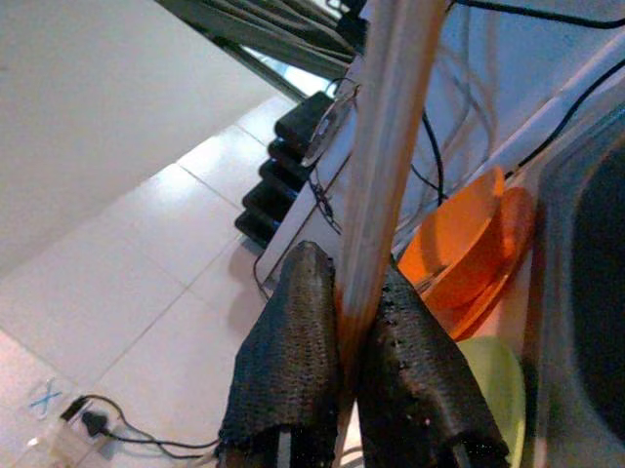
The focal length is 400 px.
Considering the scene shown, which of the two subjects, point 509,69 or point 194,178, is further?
point 194,178

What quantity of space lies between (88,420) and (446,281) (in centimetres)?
64.6

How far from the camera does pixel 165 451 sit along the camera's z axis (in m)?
0.70

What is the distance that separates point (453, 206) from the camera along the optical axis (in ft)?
1.52

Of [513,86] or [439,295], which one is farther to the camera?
[513,86]

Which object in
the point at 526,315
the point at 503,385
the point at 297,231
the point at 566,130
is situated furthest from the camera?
the point at 297,231

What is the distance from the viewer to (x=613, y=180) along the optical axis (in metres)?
0.35

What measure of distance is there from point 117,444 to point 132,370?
0.418 ft

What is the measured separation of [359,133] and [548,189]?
1.360 feet

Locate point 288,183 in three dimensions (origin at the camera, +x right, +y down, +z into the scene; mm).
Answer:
(-49, -96, 815)

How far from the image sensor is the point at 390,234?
63mm

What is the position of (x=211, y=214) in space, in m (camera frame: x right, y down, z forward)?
(-0.259, -0.040, 1.005)

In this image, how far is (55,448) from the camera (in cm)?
63.0

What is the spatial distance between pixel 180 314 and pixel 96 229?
0.28 meters

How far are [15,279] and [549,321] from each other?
0.91 metres

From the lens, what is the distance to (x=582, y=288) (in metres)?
0.29

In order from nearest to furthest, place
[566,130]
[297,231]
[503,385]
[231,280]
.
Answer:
[503,385]
[566,130]
[297,231]
[231,280]

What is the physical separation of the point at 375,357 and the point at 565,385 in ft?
0.72

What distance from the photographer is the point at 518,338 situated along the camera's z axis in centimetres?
29.0

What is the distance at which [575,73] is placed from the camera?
42.2 centimetres

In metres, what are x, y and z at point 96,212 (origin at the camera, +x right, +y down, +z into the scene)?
(-0.500, -0.041, 0.902)

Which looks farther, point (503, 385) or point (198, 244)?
point (198, 244)

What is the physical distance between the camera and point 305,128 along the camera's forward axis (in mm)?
722
